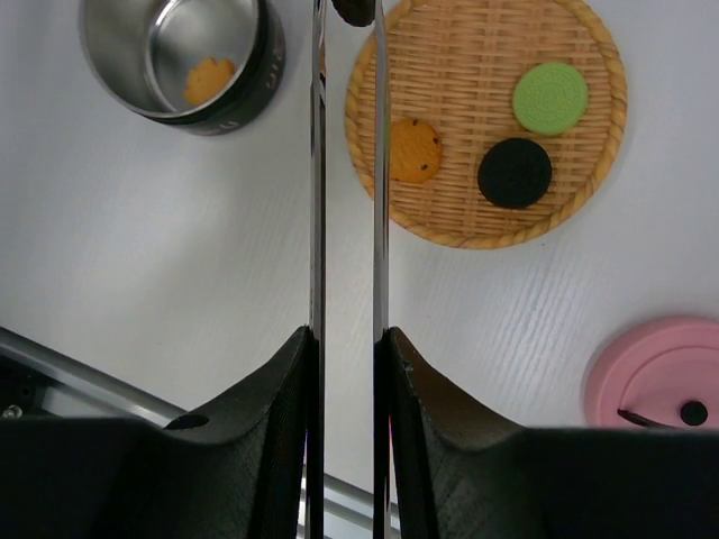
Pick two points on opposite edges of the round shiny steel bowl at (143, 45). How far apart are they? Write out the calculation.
Physical size ≈ 12.1 cm
Edges: (91, 67), (283, 67)
Apparent size = 283 - 91 = 192 px
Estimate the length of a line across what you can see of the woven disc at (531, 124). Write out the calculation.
Physical size ≈ 12.0 cm
Edges: (430, 124), (624, 124)
Apparent size = 624 - 430 = 194 px
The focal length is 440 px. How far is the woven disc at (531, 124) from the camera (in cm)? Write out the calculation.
Depth = focal length * physical size / apparent size = 440 * 12.0 / 194 = 27.2 cm
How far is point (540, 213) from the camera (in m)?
0.29
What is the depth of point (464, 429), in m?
0.07
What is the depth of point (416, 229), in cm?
29.5
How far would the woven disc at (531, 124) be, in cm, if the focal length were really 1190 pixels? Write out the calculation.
Depth = focal length * physical size / apparent size = 1190 * 12.0 / 194 = 73.6 cm
